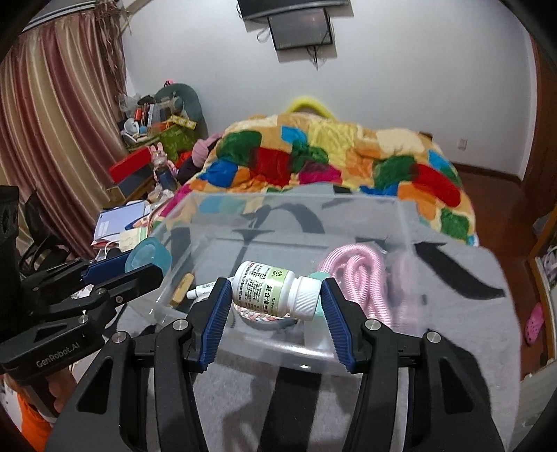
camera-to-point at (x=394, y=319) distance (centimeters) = 14.4
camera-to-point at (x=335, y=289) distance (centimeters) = 10.4
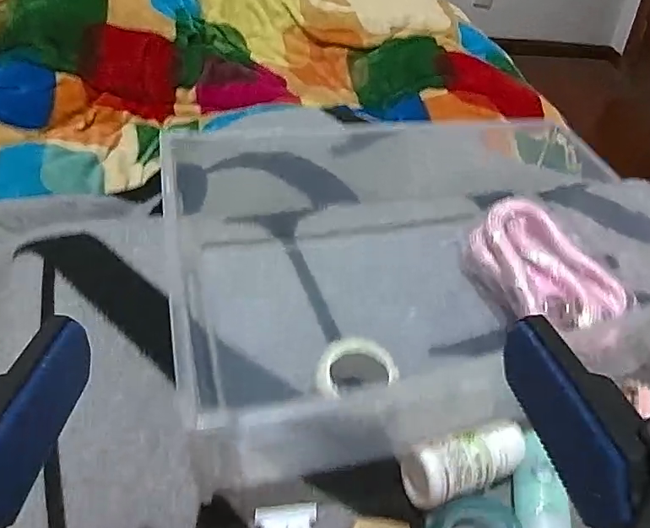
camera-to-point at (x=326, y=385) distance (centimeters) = 21.7
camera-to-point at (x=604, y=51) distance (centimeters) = 216.2
